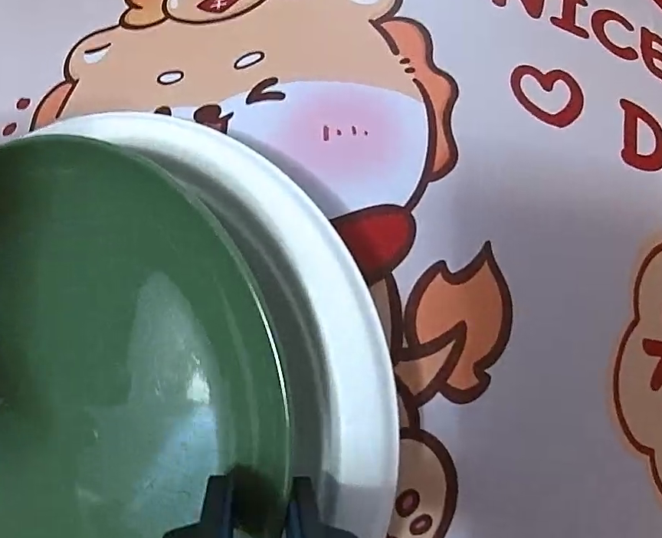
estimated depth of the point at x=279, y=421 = 0.11 meters
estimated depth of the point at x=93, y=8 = 0.19 meters
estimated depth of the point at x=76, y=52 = 0.18 meters
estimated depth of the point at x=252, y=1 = 0.18 meters
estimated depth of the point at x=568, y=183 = 0.15 meters
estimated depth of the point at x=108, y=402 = 0.13 meters
